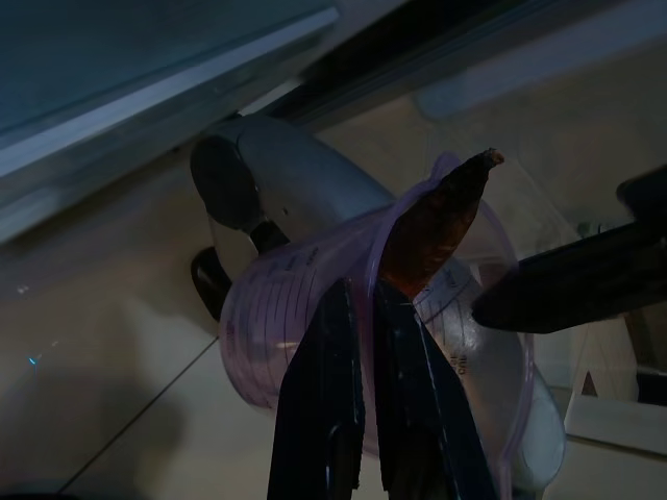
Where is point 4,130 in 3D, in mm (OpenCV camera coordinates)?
(-181, -67, 226)

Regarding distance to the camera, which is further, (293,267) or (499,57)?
(499,57)

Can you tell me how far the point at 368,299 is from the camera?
0.100m

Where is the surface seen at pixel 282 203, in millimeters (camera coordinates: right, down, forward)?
(-39, -37, 319)

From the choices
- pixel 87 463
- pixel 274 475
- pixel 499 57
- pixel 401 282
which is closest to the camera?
pixel 274 475

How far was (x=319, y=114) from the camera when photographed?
1.585 ft

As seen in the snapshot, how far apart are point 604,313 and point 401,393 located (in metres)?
0.131

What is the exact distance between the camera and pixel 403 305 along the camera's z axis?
9.1 cm

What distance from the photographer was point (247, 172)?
0.333 meters

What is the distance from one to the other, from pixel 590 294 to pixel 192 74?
30.0 cm

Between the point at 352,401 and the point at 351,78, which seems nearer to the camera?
the point at 352,401

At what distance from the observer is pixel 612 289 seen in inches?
5.92

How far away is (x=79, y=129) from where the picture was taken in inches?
10.00

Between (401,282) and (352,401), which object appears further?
(401,282)

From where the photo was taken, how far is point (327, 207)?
0.296 meters

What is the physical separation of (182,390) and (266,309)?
1.709 feet

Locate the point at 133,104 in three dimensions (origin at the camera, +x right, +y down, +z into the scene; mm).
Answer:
(-138, -102, 286)

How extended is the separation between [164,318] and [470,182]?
0.573 meters

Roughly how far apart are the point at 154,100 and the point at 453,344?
26.1cm

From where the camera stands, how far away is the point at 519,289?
16.9 cm

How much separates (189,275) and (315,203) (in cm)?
40.2

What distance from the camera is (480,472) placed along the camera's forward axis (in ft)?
0.202

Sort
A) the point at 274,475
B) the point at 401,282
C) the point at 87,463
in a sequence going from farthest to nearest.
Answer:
the point at 87,463 > the point at 401,282 > the point at 274,475
